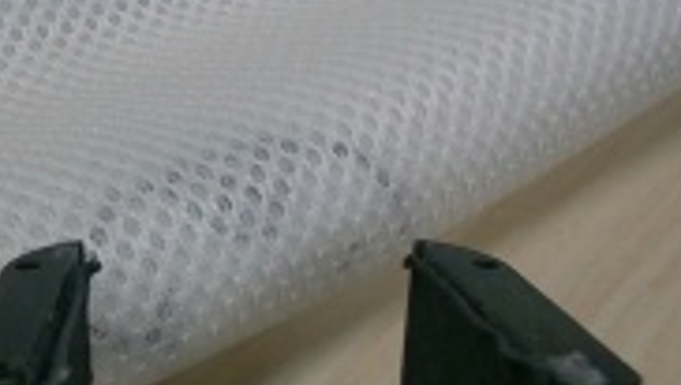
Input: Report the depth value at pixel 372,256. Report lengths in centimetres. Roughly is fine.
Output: 15
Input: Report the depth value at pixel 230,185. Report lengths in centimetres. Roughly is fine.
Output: 14
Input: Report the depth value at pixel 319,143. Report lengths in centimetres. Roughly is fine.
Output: 15
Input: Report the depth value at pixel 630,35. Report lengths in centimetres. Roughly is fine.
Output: 19
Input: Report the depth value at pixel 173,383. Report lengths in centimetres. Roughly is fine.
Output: 14
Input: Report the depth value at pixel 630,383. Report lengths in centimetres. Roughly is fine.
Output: 7
